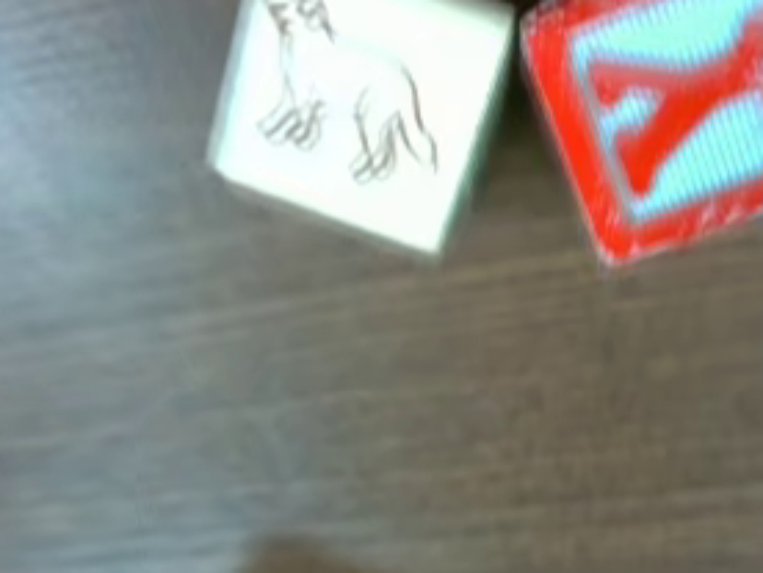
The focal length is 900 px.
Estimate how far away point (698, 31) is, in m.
0.098
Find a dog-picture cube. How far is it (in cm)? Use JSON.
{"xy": [369, 48], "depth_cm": 10.3}
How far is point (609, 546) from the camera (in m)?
0.156
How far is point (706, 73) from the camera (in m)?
0.100
